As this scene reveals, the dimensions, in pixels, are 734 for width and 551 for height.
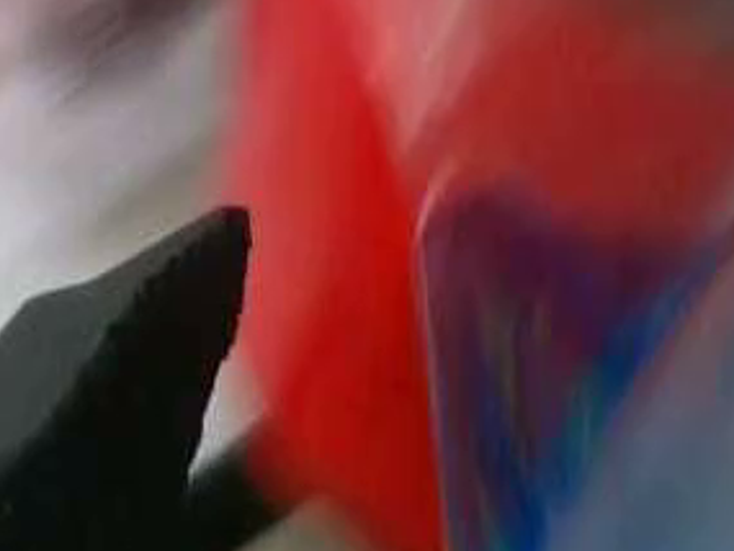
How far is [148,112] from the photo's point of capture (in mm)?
377

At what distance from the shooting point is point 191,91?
1.270ft

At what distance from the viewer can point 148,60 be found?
1.219 ft

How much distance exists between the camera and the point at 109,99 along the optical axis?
0.365 meters

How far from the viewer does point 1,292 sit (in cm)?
34.9

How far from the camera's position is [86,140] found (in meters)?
0.362

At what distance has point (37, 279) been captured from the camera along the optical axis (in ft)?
1.172

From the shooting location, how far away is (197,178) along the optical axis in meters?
0.398

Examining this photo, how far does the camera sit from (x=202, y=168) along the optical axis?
398 mm

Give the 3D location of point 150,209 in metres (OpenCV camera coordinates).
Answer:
(-0.093, -0.022, 0.387)

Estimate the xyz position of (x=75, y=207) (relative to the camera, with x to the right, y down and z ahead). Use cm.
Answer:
(-11.6, -2.1, 36.4)
